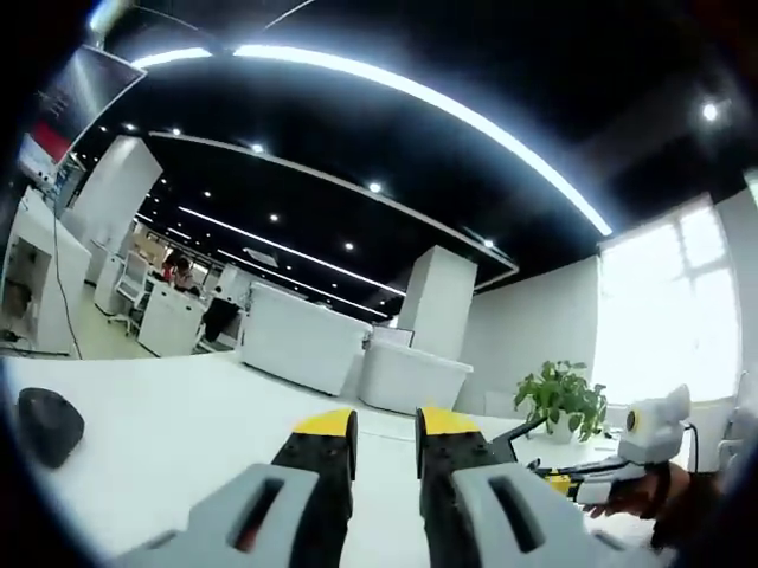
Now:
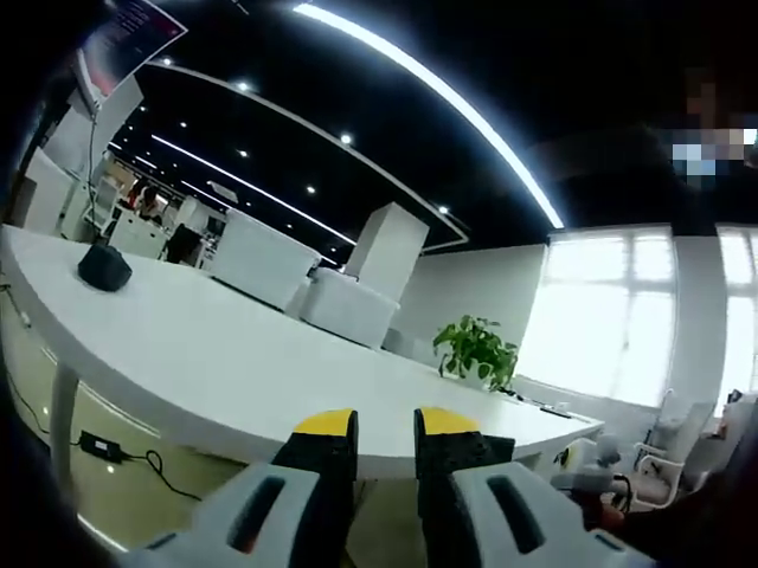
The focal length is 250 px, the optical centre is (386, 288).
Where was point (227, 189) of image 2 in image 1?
[265, 255]
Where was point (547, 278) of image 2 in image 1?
[606, 293]
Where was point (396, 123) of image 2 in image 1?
[421, 161]
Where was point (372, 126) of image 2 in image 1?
[396, 167]
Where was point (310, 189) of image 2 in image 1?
[349, 246]
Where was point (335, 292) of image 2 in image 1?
[394, 366]
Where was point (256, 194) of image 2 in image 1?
[294, 257]
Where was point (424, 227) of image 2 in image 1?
[472, 266]
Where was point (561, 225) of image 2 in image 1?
[610, 230]
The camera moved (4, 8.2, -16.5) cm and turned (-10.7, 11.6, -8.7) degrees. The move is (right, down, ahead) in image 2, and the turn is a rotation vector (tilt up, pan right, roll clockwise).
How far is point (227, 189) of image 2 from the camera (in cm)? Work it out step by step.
In image 1: (265, 255)
Lens distortion: too large to triangulate
Depth ≈ 452.7 cm
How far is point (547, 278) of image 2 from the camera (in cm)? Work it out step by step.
In image 1: (606, 293)
Lens distortion: too large to triangulate
Depth ≈ 252.9 cm
